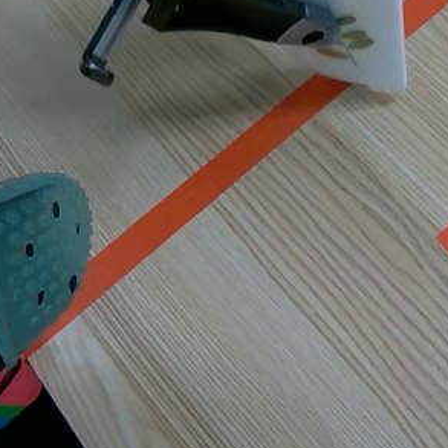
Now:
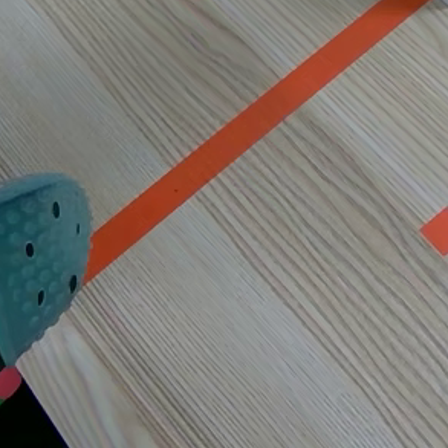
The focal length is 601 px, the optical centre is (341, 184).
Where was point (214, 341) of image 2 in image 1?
[231, 349]
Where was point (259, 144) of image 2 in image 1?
[274, 152]
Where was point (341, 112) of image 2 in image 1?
[356, 120]
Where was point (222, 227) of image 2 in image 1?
[239, 235]
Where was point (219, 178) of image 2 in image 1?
[235, 186]
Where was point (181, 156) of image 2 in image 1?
[198, 165]
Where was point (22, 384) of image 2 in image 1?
[42, 391]
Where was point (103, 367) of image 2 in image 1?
[121, 375]
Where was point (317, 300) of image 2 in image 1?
[333, 308]
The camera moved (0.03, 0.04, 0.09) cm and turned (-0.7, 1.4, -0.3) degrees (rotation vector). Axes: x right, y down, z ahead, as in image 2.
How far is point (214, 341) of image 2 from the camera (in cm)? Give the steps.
Match in image 1: (231, 349)
Lens distortion: small
Without the rotation = (231, 349) rotated by (0.7, -1.4, 0.3) degrees = (215, 341)
Parallax in x = 215 − 214 = 1 px, too small to triangulate
Estimated depth ≈ 30.0 cm
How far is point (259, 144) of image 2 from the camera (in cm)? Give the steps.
Match in image 1: (274, 152)
Lens distortion: small
Without the rotation = (274, 152) rotated by (0.7, -1.4, 0.3) degrees = (259, 144)
Parallax in x = 259 − 259 = 0 px, too small to triangulate
Estimated depth ≈ 33.2 cm
